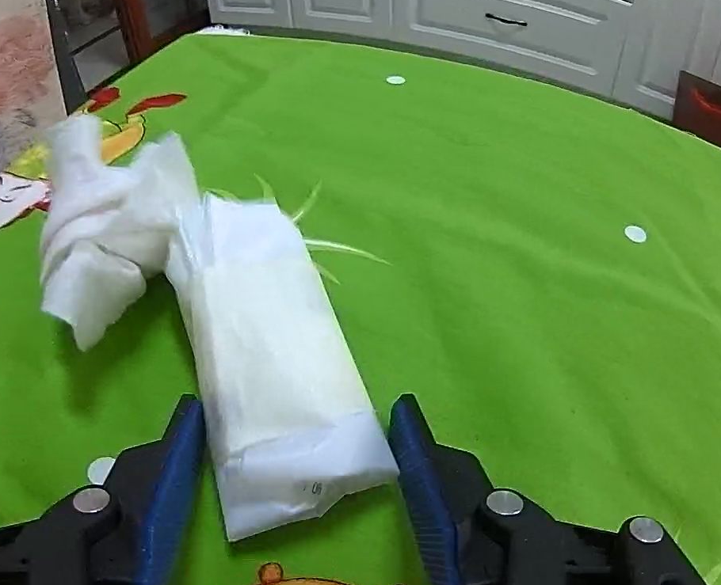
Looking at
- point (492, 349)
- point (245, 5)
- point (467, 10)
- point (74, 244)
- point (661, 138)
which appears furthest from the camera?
point (245, 5)

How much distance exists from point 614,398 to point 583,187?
0.100 m

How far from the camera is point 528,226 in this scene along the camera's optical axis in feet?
0.585

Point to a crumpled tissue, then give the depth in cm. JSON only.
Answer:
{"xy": [96, 234], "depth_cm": 12.1}

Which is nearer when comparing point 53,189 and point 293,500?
point 293,500

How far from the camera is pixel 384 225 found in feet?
0.585

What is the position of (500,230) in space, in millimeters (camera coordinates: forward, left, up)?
(177, -52, 23)

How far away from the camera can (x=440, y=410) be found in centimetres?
13.3

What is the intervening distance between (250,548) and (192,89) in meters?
0.244

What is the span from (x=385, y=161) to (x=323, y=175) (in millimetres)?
27

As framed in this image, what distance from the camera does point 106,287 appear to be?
0.397ft

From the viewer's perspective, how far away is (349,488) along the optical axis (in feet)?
0.337

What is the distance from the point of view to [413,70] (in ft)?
0.849

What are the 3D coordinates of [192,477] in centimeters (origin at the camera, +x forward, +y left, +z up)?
(9.9, 3.6, -4.2)

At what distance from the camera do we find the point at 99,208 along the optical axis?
0.123 meters

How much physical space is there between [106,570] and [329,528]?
0.063 meters

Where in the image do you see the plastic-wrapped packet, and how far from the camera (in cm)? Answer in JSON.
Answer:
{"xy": [270, 353], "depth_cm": 11.3}

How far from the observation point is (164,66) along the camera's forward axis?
0.279 meters

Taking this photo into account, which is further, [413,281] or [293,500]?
[413,281]
